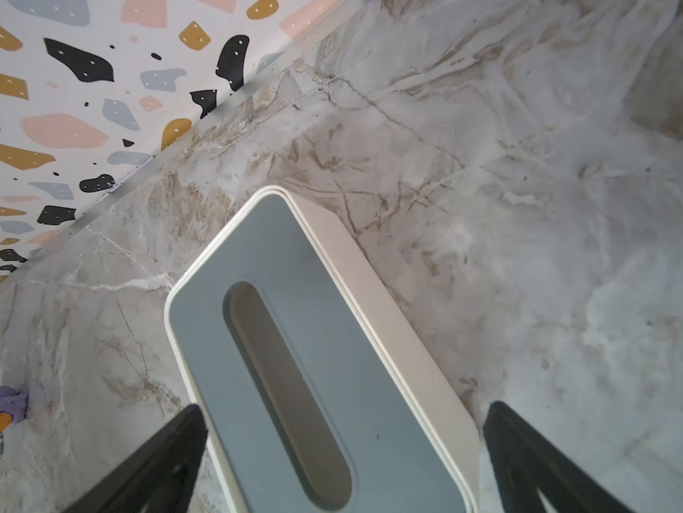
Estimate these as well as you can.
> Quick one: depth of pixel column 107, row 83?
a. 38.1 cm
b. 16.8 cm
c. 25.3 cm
c
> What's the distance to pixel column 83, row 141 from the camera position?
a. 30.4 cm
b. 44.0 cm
a
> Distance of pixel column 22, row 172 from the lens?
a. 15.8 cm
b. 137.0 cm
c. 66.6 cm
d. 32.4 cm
d
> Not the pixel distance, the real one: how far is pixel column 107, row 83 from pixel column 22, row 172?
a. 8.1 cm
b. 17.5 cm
b
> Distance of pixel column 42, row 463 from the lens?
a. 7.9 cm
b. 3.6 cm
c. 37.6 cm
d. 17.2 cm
c
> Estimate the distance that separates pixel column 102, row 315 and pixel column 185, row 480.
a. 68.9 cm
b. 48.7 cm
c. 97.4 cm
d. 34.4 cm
d
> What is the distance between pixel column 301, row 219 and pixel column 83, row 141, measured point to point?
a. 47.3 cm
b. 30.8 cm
b
